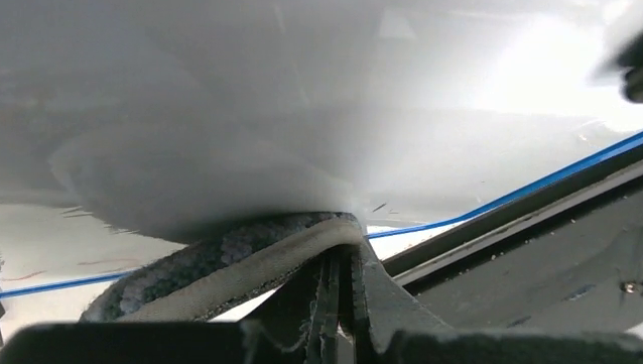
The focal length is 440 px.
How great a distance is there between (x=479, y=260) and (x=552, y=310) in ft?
0.257

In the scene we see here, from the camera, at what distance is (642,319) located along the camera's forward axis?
0.291 metres

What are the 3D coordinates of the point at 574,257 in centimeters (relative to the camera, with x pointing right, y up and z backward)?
(15.1, -4.5, -24.8)

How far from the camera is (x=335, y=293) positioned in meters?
0.092

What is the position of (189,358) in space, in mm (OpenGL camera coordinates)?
(-9, -13, -32)

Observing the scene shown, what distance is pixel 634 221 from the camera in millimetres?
242

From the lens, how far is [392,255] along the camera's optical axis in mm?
223

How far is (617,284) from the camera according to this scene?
0.884 feet

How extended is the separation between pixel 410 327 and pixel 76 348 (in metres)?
0.054

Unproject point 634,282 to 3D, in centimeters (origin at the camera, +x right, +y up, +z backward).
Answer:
(20.7, -6.7, -27.1)

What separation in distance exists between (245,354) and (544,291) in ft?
0.907

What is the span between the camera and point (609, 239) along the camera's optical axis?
24.7 centimetres

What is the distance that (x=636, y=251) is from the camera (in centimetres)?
25.8

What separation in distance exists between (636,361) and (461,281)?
22.4 cm

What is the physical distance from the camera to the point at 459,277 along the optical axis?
241 mm

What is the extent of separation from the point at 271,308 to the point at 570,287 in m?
0.247

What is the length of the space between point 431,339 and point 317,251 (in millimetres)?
89

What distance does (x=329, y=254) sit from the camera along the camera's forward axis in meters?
0.121
